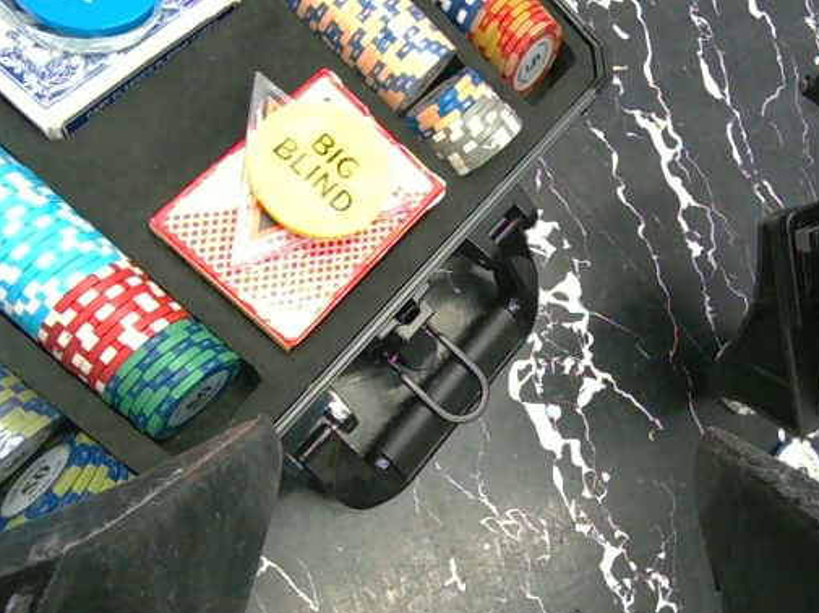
In reality, the yellow button is 4.9 cm wide.
The distance between the camera and the yellow button comes out to 24.7 cm.
